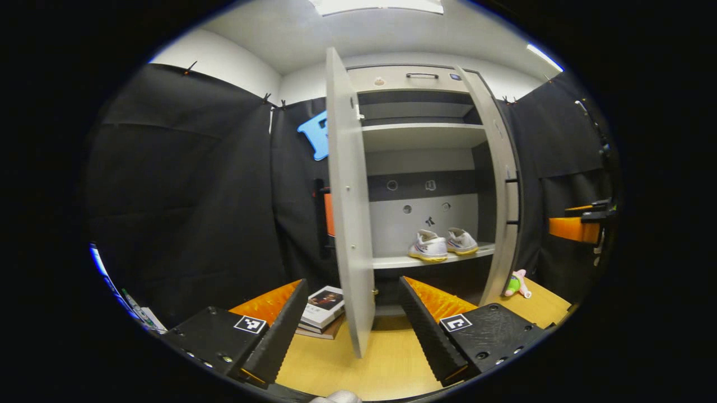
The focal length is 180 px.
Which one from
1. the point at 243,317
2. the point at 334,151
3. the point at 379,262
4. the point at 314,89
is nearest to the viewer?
the point at 243,317

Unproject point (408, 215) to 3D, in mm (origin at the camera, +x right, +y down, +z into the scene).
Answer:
(207, 58, 699)

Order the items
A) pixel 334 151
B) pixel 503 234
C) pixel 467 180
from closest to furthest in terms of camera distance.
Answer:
pixel 334 151 < pixel 503 234 < pixel 467 180

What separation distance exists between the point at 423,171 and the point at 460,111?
0.352 m

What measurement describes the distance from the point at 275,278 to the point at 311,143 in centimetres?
93.9

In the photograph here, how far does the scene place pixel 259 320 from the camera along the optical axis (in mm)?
65

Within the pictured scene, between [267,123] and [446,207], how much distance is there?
3.709 ft

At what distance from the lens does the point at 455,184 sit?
67.1 cm

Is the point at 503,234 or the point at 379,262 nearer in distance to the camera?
the point at 503,234

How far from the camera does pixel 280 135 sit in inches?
39.23

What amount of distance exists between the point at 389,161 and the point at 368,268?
19.15 inches

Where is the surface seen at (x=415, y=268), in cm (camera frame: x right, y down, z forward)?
(24.6, 31.4, 68.6)

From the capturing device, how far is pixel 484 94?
1.244 ft

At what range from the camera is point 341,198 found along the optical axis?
8.79 inches

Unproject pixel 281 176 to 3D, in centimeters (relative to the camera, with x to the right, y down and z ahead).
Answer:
(-45.6, -18.2, 100.0)

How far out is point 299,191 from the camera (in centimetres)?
100.0

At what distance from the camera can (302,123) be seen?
100.2cm

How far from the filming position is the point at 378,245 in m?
0.719

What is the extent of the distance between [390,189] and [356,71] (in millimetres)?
530

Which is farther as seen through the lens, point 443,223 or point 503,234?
point 443,223

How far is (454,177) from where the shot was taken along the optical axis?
670 mm

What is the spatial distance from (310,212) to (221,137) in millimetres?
689

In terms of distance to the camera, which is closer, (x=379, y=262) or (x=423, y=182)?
(x=379, y=262)
